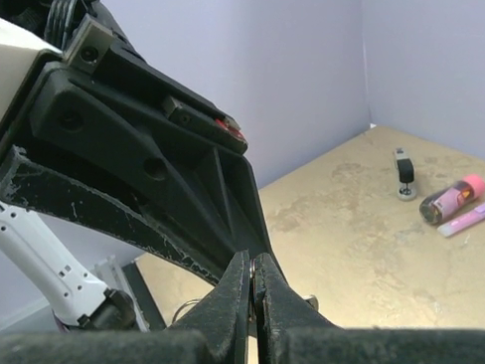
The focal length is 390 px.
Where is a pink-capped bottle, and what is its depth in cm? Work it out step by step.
Position in the image: (440, 204)
Edges: (422, 216), (483, 180)
Apparent span = √((483 − 422)² + (216 − 180)²) = 71 px
Real span ≈ 13.3 cm
Distance from the camera = focal length × real span / apparent span = 390 × 13.3 / 71 = 73.1 cm
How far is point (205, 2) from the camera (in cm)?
72.7
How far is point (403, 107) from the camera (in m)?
0.938
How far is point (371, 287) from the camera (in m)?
0.621
